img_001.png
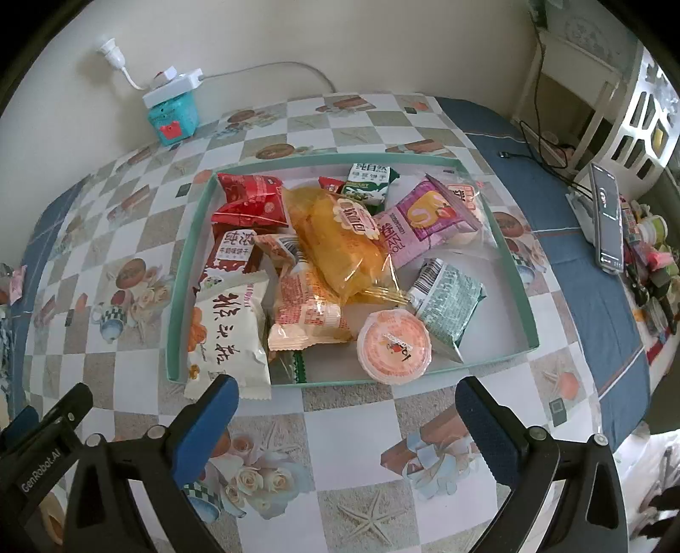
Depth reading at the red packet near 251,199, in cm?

Approximately 21.3 cm.

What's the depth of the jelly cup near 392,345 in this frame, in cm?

Approximately 15.9 cm.

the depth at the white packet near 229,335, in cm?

Approximately 15.6 cm.

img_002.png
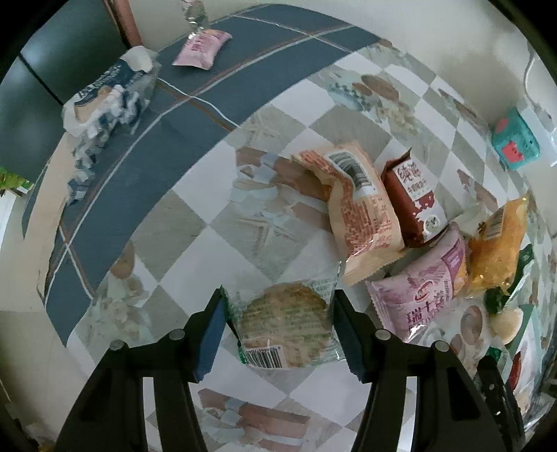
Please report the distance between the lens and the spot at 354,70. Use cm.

Approximately 19.8 cm.

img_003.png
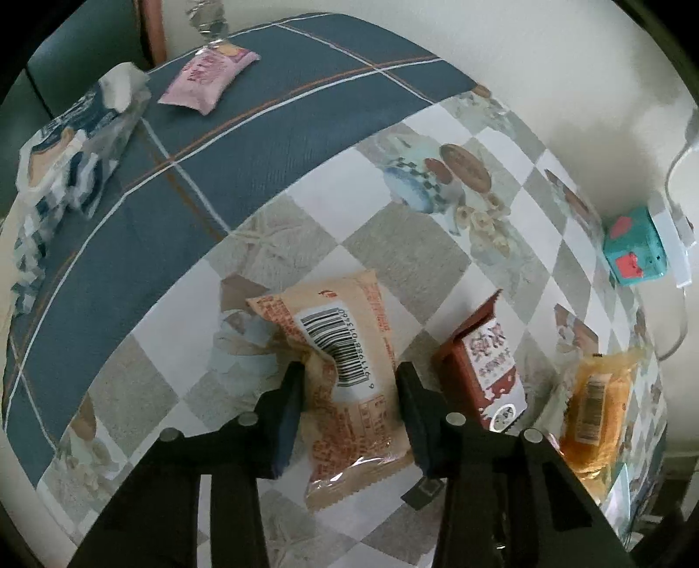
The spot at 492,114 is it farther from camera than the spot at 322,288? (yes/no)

Yes.

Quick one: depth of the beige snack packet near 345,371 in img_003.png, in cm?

Approximately 10.2 cm.

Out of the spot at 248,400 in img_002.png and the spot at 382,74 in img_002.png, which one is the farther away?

The spot at 382,74 in img_002.png.

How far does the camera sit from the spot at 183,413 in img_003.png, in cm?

Approximately 11.3 cm.

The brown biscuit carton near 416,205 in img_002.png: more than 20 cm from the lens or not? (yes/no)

No.

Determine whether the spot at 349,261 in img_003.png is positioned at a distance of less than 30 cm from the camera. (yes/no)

Yes.

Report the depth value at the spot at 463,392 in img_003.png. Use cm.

Approximately 12.4 cm.

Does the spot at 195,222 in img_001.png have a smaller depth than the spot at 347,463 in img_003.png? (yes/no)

No.

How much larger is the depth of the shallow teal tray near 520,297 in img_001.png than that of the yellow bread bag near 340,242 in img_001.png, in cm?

Approximately 3.1 cm.

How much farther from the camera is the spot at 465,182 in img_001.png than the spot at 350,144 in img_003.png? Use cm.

4.0 cm.

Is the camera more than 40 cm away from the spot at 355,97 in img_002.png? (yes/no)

No.

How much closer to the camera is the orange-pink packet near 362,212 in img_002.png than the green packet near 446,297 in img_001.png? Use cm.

6.0 cm.

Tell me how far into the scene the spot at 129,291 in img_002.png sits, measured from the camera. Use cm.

Approximately 14.5 cm.

